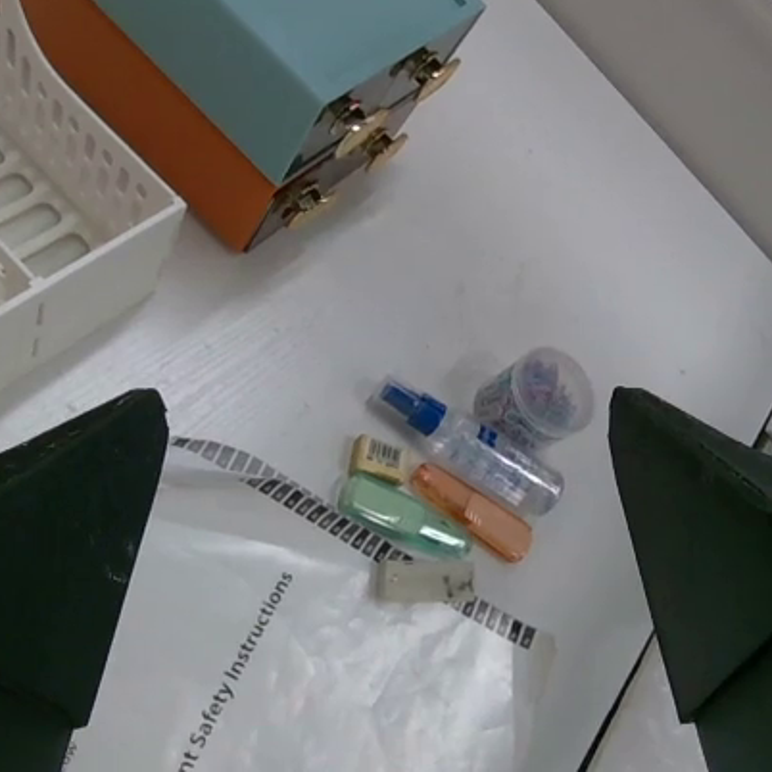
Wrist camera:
<question>Should the small eraser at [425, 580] go down or up in the frame in order to reach the bottle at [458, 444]?</question>
<answer>up</answer>
<question>Hey, the gripper's getting a bit close to the bottle — which way should it scoot sideways to back off?</question>
<answer>left</answer>
<question>Is rightward gripper motion going to take it away from the small eraser?</question>
<answer>no</answer>
